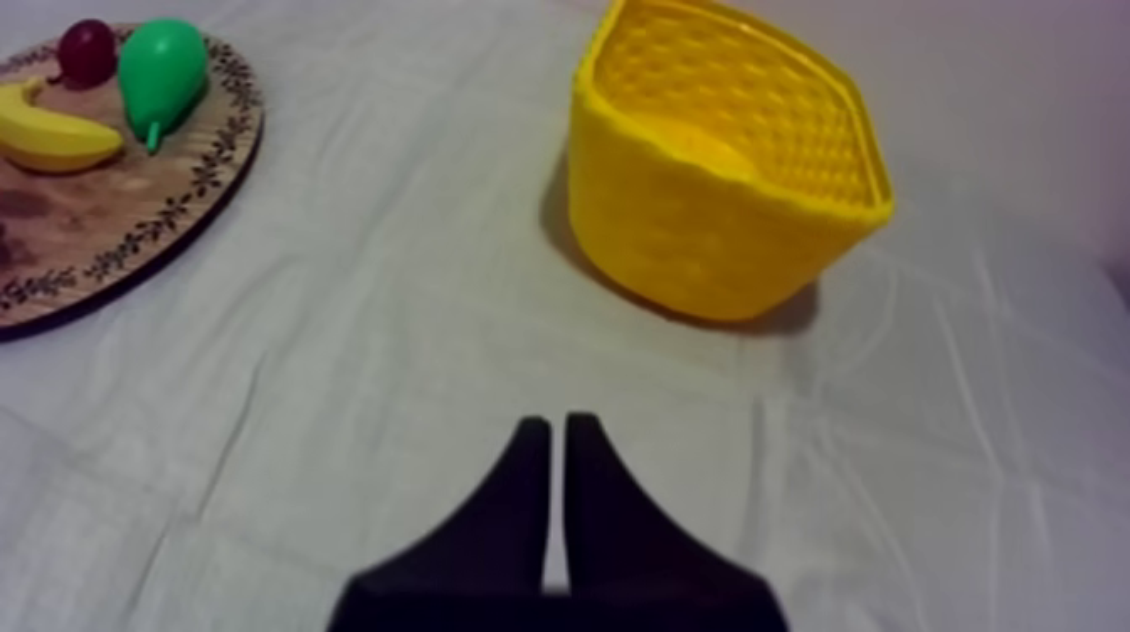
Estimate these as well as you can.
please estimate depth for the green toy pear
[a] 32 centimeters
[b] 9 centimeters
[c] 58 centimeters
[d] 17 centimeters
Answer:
[a] 32 centimeters
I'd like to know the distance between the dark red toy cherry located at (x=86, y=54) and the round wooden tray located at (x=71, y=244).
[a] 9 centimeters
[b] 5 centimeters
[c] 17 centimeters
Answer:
[c] 17 centimeters
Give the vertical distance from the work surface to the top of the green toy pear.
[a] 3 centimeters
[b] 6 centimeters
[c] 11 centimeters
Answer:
[b] 6 centimeters
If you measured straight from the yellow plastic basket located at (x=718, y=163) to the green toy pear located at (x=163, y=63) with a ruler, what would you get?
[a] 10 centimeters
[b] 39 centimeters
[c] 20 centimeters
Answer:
[b] 39 centimeters
